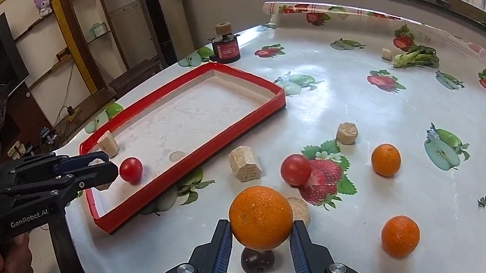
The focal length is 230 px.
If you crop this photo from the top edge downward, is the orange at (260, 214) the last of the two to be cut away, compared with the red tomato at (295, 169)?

yes

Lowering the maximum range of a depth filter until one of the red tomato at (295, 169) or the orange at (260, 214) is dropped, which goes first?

the red tomato

